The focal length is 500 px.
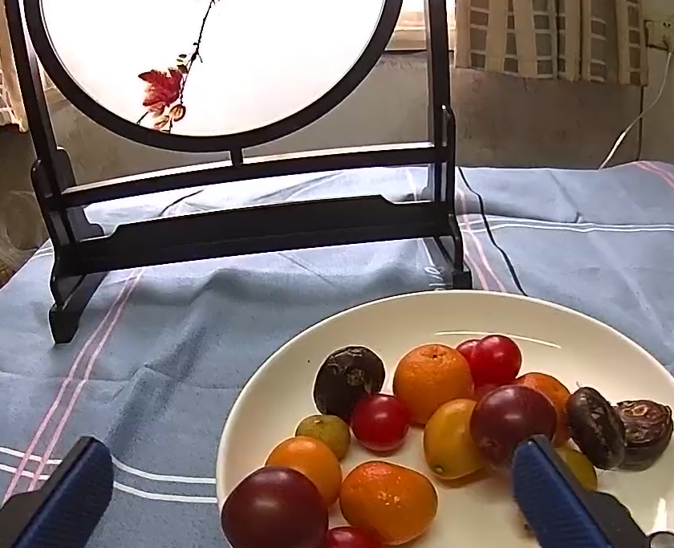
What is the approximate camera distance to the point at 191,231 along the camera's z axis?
0.42 metres

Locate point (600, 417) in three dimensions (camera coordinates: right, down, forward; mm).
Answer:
(120, 63, 193)

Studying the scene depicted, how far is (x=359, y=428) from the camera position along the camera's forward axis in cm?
24.4

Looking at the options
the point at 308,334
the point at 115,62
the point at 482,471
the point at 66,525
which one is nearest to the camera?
the point at 66,525

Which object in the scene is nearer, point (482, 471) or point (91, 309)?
point (482, 471)

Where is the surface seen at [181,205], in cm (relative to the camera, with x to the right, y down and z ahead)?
(-18.7, -8.5, 57.6)

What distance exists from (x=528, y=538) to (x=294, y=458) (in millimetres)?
117

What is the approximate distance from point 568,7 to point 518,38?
134 mm

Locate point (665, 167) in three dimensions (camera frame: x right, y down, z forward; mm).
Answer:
(503, -170, 621)

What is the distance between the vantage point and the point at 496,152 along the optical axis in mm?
1084

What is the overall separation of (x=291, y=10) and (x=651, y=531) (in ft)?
1.34

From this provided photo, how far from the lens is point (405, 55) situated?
99.1 centimetres

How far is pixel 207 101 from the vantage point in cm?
36.5

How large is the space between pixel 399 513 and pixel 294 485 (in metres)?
0.05

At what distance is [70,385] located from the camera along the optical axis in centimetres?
31.4

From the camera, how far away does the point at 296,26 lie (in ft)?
1.14

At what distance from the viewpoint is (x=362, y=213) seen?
418 mm

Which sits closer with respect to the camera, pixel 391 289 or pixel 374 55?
pixel 374 55

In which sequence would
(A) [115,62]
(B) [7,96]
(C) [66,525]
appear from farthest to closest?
(B) [7,96], (A) [115,62], (C) [66,525]

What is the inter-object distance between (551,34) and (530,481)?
0.94 meters

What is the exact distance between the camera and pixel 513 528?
19.9cm

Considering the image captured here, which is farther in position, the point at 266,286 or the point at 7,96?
the point at 7,96

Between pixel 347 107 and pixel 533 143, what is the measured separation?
43.8 cm
